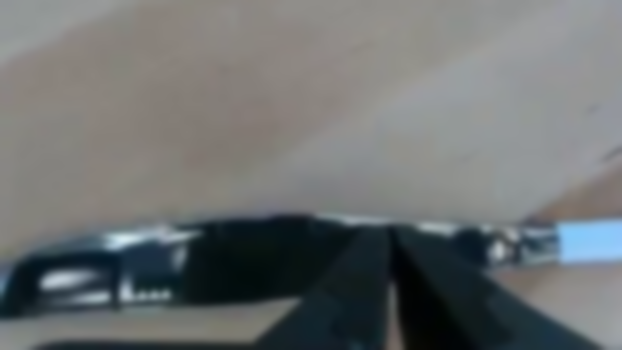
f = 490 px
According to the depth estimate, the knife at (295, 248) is 10.8 cm from the camera.
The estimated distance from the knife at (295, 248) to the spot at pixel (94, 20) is 6.3 cm.
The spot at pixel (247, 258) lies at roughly 10.6 cm from the camera.
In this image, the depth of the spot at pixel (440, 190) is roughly 11.7 cm.
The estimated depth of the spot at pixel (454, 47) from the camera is 11.4 cm.
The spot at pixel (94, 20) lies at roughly 10.0 cm from the camera.
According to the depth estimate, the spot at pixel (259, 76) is 10.7 cm from the camera.
